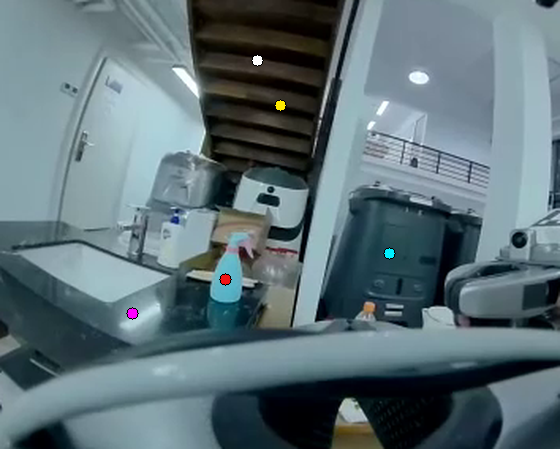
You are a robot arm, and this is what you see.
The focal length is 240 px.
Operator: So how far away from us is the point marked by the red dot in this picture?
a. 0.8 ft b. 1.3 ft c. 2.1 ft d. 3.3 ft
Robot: c
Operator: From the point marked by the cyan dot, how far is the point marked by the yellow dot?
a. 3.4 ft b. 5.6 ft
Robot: b
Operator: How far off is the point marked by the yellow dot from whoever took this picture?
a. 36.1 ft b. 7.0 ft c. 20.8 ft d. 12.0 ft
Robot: b
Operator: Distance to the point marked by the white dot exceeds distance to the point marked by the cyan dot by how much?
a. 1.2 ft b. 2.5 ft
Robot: b
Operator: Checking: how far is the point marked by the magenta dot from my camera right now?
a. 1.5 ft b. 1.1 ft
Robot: a
